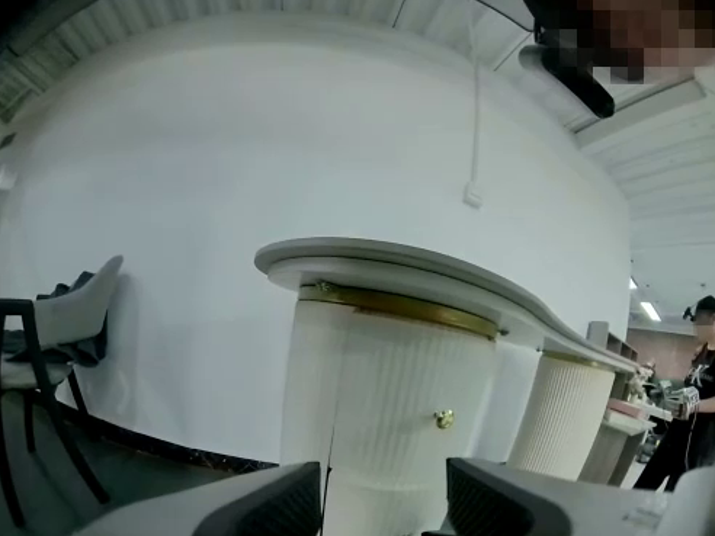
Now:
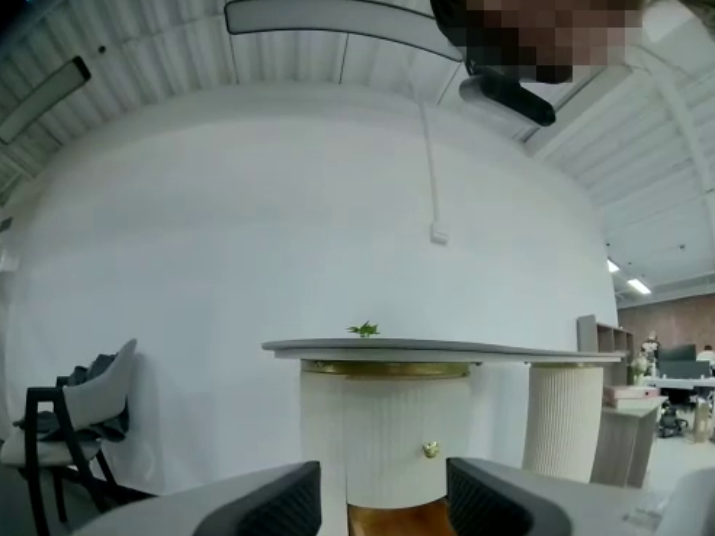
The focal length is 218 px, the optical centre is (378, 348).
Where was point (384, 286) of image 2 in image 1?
[404, 239]
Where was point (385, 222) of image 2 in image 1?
[417, 172]
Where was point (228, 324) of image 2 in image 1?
[226, 252]
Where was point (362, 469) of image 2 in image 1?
[355, 430]
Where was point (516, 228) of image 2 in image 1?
[551, 214]
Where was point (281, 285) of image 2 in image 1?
[291, 217]
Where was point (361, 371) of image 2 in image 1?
[375, 305]
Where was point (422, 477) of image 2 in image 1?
[428, 451]
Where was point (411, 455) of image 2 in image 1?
[420, 421]
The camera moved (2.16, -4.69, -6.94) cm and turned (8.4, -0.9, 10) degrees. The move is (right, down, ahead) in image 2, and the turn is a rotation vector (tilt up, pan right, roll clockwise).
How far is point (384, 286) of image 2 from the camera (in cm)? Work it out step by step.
Same point in image 1: (404, 239)
Lens distortion: too large to triangulate
Depth by eye: about 87.4 cm
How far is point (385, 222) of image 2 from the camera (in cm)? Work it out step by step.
Same point in image 1: (417, 172)
Lens distortion: too large to triangulate
Depth by eye: about 89.3 cm
